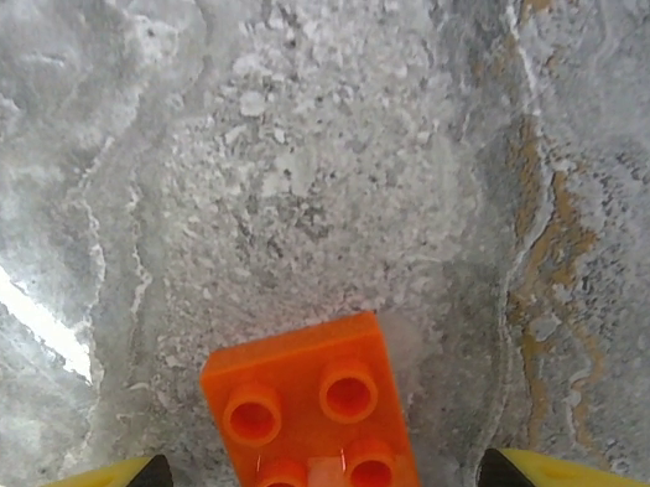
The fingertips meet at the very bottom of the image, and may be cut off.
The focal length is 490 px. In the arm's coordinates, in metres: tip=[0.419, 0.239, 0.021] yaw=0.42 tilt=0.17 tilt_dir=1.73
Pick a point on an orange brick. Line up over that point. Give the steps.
Orange brick: pixel (318, 440)
Going straight down, the gripper lands at: (325, 474)
Gap right in the image ≈ -0.001 m
Gap up in the image ≈ 0.012 m
Image right, in the arm's axes = (cos(yaw), sin(yaw)) = (cos(0.42), sin(0.42)) = (0.913, 0.408)
Image up, in the arm's axes = (-sin(yaw), cos(yaw)) = (-0.408, 0.913)
Move = gap right * image right + gap up * image up = -0.001 * (0.913, 0.408) + 0.012 * (-0.408, 0.913) = (-0.006, 0.011) m
New position = tip + move = (0.419, 0.239) + (-0.006, 0.011) = (0.413, 0.250) m
Distance to move = sqrt((-0.006)^2 + 0.011^2) = 0.013 m
Already lined up (within 0.02 m)? 0.013 < 0.02, so yes
